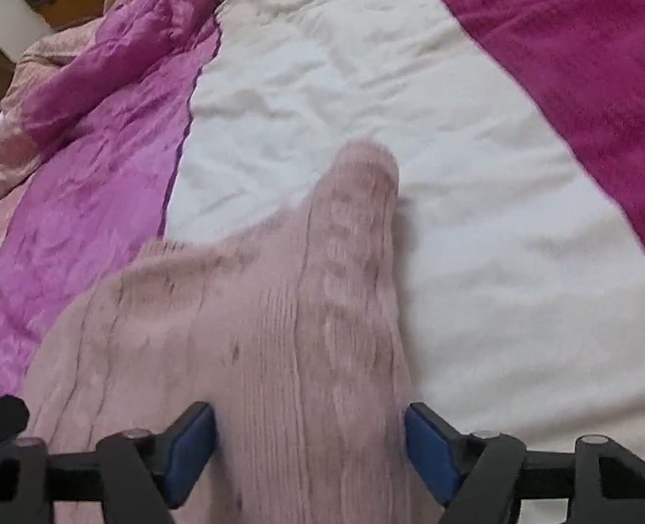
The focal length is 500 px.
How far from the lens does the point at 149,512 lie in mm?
64

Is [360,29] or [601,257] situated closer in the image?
[601,257]

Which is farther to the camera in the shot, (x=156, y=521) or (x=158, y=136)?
(x=158, y=136)

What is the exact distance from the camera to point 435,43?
343 mm

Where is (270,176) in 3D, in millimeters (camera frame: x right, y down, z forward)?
(-36, -61, 347)

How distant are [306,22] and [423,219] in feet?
1.13

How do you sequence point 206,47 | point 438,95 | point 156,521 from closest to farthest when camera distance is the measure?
point 156,521, point 438,95, point 206,47

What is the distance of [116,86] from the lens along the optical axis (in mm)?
685

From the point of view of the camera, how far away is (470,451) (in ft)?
0.31

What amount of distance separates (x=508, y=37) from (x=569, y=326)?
223mm

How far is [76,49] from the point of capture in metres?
0.88

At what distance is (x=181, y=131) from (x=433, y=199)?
0.33 meters

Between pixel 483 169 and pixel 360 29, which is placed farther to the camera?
pixel 360 29

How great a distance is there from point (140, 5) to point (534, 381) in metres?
0.81

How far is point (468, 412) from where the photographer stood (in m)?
0.18

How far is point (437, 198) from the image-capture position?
0.25 meters

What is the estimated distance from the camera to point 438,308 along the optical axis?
7.97 inches

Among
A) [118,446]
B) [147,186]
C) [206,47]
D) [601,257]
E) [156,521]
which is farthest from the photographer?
[206,47]

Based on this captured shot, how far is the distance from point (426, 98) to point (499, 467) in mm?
276

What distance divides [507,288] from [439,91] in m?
0.17

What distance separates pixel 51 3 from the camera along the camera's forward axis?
6.588ft

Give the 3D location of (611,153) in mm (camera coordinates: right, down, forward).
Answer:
(143, -56, 213)

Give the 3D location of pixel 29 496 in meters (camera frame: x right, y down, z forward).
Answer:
(-0.047, 0.037, 0.063)
